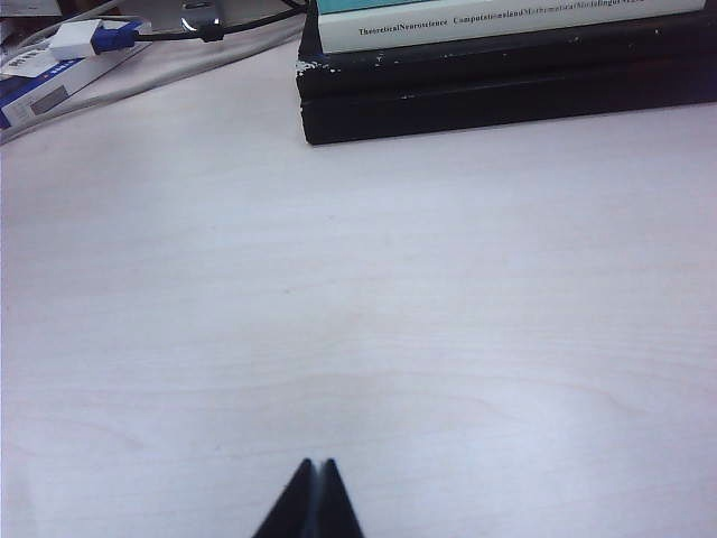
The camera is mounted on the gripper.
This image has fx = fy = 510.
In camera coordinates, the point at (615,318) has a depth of 0.228 metres.
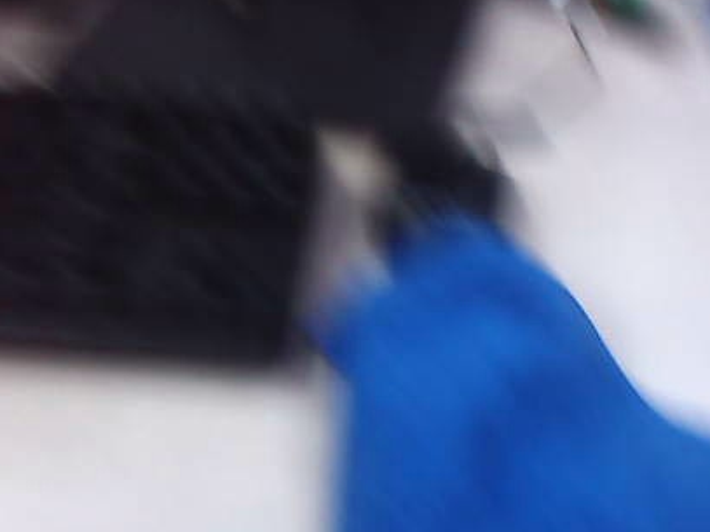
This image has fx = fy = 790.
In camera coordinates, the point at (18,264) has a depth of 0.310 metres.
